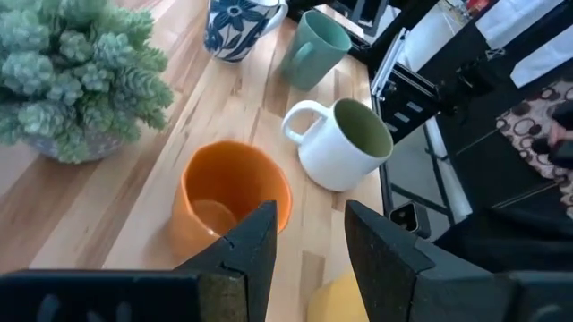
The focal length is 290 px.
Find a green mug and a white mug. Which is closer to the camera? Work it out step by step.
Green mug: pixel (320, 44), depth: about 42.5 cm
White mug: pixel (345, 143), depth: about 33.6 cm
Depths: 33.6 < 42.5
Answer: white mug
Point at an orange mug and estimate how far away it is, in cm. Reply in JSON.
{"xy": [234, 178], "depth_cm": 27.1}
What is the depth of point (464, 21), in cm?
272.2
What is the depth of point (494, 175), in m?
2.098
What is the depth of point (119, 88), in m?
0.202
